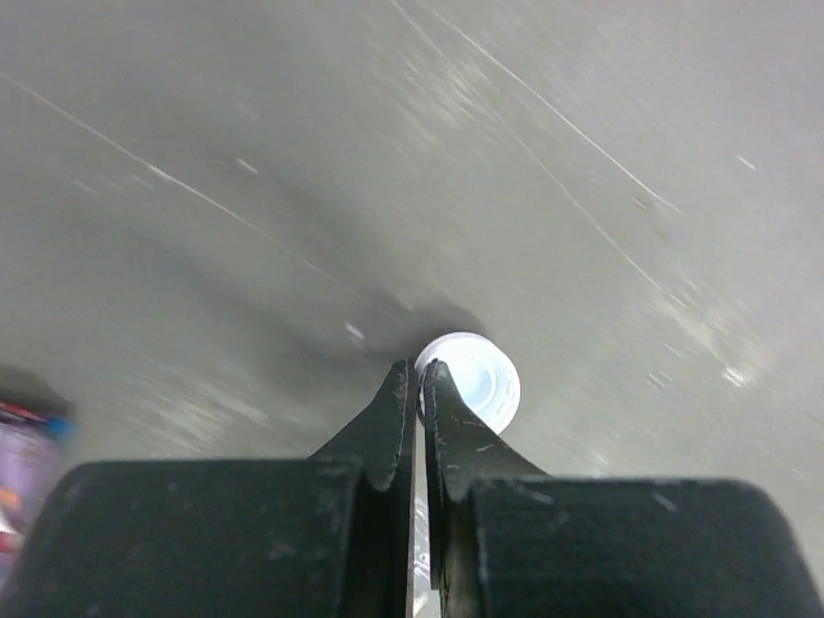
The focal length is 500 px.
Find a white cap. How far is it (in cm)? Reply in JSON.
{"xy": [484, 374], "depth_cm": 15.2}
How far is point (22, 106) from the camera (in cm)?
11.1
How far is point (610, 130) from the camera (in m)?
0.15
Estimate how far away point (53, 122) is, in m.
0.11
